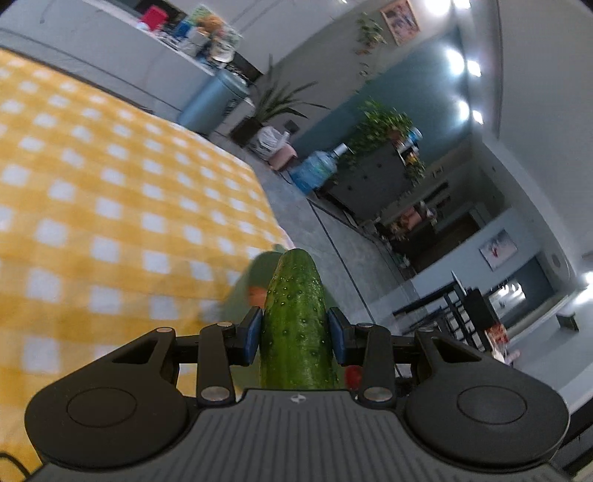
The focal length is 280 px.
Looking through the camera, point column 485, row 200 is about 4.2 metres away.
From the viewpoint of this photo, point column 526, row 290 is 3.1 metres away.
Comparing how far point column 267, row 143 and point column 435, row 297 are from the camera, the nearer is point column 267, row 143.
